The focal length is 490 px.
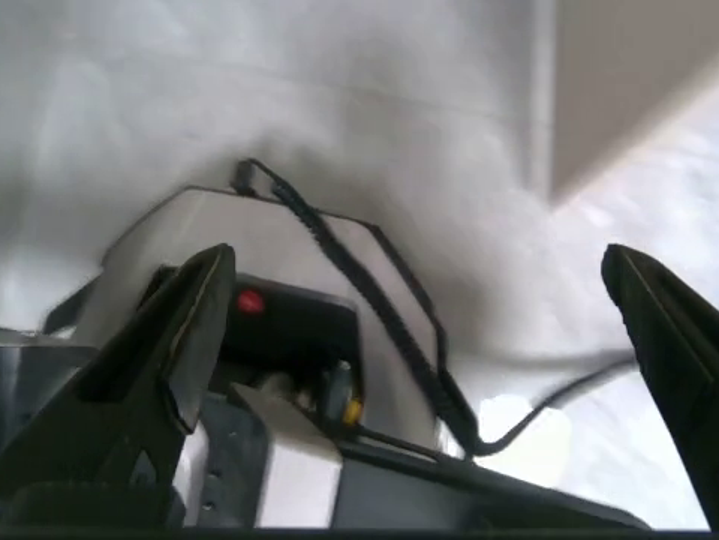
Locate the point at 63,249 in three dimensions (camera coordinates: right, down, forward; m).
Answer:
(-0.545, -0.038, 0.934)

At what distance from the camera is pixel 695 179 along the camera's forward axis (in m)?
0.706

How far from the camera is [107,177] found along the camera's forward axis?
927mm

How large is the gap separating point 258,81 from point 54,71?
1.098 ft

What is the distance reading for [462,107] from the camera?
78.8cm

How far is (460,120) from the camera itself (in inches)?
31.01

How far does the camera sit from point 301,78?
847mm

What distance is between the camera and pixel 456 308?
78.1 cm

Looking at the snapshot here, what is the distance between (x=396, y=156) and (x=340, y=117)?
0.118 metres

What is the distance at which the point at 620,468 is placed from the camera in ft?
2.361

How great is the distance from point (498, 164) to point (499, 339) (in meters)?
0.278

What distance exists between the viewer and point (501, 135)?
0.772m

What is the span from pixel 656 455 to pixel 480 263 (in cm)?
38.5

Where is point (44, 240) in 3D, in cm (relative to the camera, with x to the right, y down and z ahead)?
(-57.5, -5.4, 92.7)

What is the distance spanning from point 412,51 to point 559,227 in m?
0.374

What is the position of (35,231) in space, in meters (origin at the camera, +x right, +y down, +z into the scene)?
(-0.576, -0.068, 0.903)

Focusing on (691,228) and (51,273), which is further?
(51,273)

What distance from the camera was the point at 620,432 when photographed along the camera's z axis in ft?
2.361

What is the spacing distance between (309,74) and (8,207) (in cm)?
54.0

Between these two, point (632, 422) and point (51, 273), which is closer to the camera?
point (632, 422)

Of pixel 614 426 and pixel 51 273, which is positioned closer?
pixel 614 426
